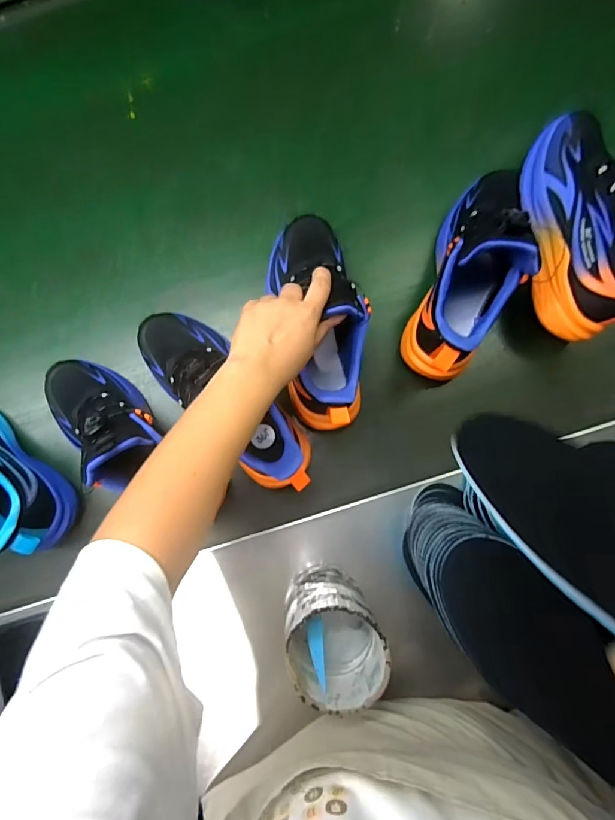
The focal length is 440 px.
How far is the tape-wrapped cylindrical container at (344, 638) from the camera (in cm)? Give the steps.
Endpoints: (336, 568), (336, 714)
Real span ≈ 13.7 cm
Span in the image = 714 - 568 = 146 px
Distance from the camera = focal length × real span / span in the image = 440 × 13.7 / 146 = 41.3 cm
